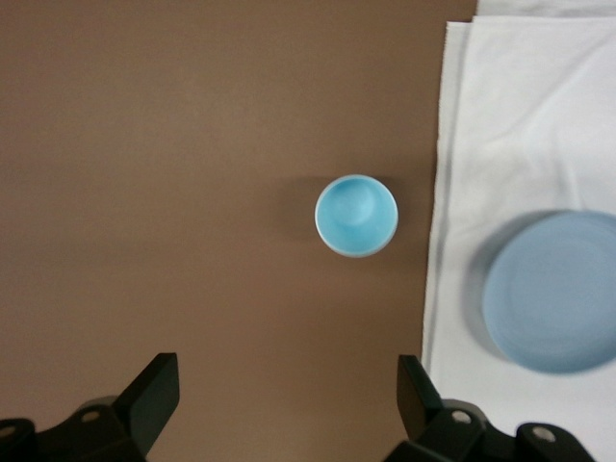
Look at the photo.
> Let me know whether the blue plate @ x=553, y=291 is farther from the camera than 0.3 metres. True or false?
true
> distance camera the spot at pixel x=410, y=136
41.0 centimetres
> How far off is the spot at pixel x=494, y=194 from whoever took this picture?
41.9 centimetres
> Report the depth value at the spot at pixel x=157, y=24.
39.4 centimetres
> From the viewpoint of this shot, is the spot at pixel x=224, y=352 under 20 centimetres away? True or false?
false
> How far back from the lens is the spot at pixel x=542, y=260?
43.0 centimetres
